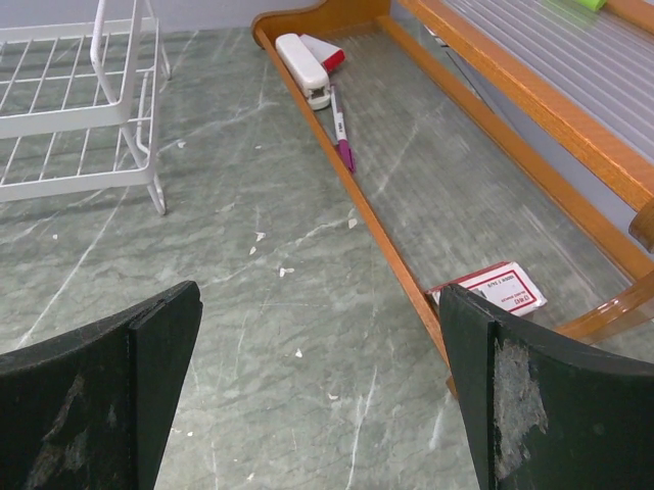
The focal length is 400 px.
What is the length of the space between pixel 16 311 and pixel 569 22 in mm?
420

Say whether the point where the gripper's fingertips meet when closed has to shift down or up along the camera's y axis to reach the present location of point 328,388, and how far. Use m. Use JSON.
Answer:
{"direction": "down", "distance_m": 0.076}

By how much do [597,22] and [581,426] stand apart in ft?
0.930

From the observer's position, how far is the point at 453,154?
1.319 feet

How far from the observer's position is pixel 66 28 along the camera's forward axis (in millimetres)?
517

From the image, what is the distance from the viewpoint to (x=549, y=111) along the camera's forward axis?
17.7 cm

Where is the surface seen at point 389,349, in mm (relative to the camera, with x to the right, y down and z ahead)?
(37, 73, 272)

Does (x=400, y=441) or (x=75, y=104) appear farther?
(x=75, y=104)

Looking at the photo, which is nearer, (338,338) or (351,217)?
(338,338)

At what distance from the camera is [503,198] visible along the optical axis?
1.200 feet

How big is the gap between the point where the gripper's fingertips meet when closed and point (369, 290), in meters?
0.156

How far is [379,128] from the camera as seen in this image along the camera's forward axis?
0.426 metres

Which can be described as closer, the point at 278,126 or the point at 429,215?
the point at 429,215

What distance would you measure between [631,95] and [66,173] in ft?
1.421

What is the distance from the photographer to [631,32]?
9.69 inches

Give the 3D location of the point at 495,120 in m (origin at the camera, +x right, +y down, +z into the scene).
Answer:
(0.162, -0.123, 0.404)

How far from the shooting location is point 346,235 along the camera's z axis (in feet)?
1.094

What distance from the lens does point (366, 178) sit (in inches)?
14.81

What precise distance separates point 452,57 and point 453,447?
0.442 metres

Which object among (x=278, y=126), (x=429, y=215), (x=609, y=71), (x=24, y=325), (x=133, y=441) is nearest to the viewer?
(x=133, y=441)

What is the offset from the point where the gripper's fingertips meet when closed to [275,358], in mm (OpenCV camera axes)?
(-36, 60, 116)

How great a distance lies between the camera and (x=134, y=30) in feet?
1.091

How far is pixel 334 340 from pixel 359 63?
374mm

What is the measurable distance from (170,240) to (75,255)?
72 millimetres

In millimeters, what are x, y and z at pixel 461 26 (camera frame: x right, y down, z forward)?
(73, -124, 229)

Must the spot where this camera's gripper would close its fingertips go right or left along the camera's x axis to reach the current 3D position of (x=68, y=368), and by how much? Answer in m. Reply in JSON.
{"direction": "left", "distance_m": 0.047}

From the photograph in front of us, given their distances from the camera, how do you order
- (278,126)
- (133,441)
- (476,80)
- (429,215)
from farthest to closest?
(476,80) → (278,126) → (429,215) → (133,441)
